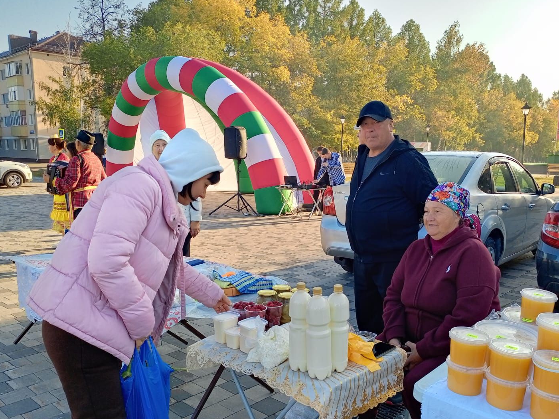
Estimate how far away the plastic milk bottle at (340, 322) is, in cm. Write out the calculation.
Endpoints: (337, 284), (342, 371)
Real size ~ 39.0 cm
Size in pixels = sqrt((342 - 337)**2 + (371 - 284)**2) = 87 px
Focal length ~ 440 px
Distance = focal length * real size / size in pixels = 440 * 39.0 / 87 = 197.2 cm
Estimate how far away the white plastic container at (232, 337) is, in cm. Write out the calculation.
Endpoints: (236, 325), (236, 349)
Real size ~ 13.0 cm
Size in pixels = 349 - 325 = 24 px
Distance = focal length * real size / size in pixels = 440 * 13.0 / 24 = 238.3 cm
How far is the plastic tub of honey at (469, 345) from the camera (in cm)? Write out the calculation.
Endpoints: (469, 327), (469, 367)
Real size ~ 14.5 cm
Size in pixels = 367 - 327 = 40 px
Distance = focal length * real size / size in pixels = 440 * 14.5 / 40 = 159.5 cm
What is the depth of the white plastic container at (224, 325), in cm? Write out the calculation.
Endpoints: (225, 312), (225, 343)
Real size ~ 17.3 cm
Size in pixels = 343 - 312 = 31 px
Distance = focal length * real size / size in pixels = 440 * 17.3 / 31 = 245.5 cm
